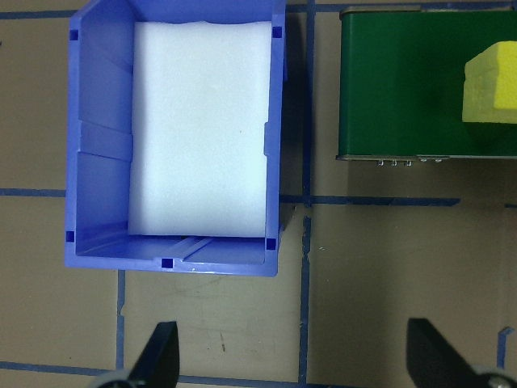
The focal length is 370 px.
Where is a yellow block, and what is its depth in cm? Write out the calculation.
Position in the image: (490, 73)
Opposite edges: (489, 47), (489, 121)
Apparent size = 121 - 47 = 74 px
True size ≈ 6.4 cm
Depth = focal length × true size / apparent size = 370 × 6.4 / 74 = 32.0 cm
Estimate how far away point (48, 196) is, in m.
0.498
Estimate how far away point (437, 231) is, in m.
0.450
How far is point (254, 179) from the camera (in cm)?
43.8
